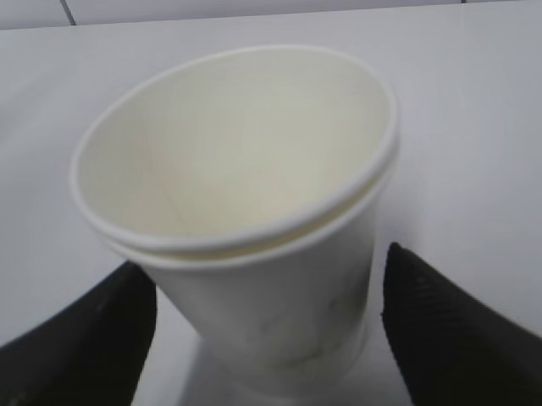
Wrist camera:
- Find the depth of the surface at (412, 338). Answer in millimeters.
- 100 mm
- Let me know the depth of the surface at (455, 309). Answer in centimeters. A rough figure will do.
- 9 cm
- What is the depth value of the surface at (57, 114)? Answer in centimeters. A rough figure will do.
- 31 cm
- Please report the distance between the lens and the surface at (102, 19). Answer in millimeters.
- 463 mm
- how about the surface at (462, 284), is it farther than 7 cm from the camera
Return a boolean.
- true
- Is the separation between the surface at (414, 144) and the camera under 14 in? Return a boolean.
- true
